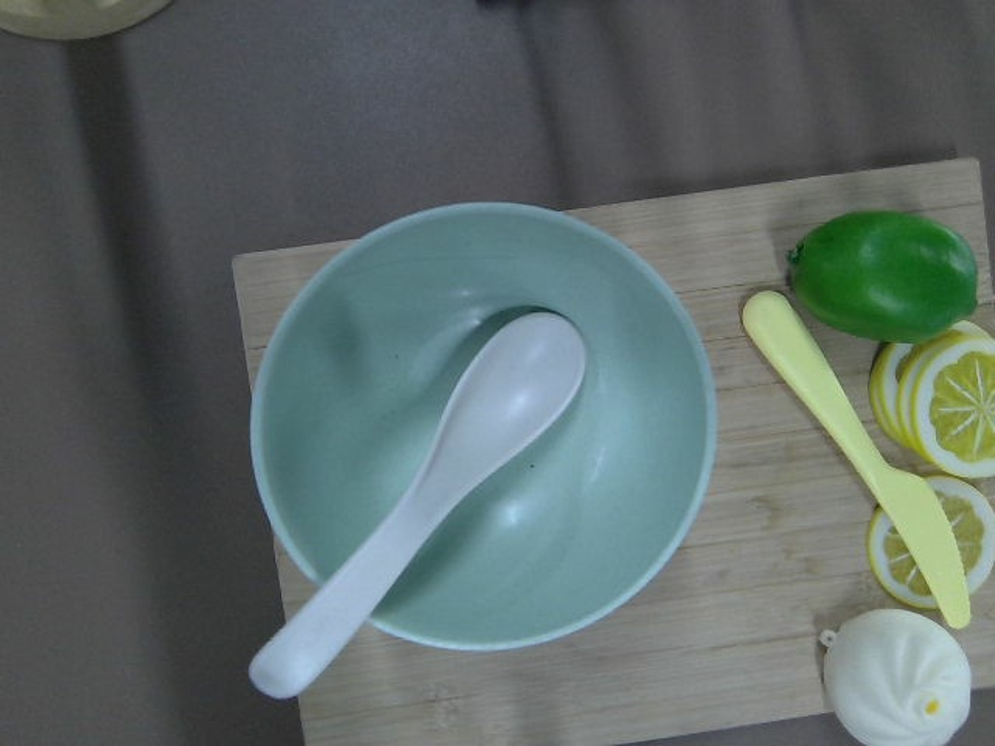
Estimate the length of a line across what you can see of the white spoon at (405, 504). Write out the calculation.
True size ≈ 14.7 cm
Opposite edges: (249, 674), (571, 326)
Size in the image = √((571 - 249)² + (674 - 326)²) = 474 px
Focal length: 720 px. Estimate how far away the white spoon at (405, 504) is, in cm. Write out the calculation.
Depth = focal length · true size / size in the image = 720 · 14.7 / 474 = 22.3 cm
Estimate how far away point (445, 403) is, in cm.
26.0
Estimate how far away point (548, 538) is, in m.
0.25
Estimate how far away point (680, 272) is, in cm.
31.5
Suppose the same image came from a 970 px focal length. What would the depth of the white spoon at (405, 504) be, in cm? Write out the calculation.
Depth = focal length · true size / size in the image = 970 · 14.7 / 474 = 30.1 cm
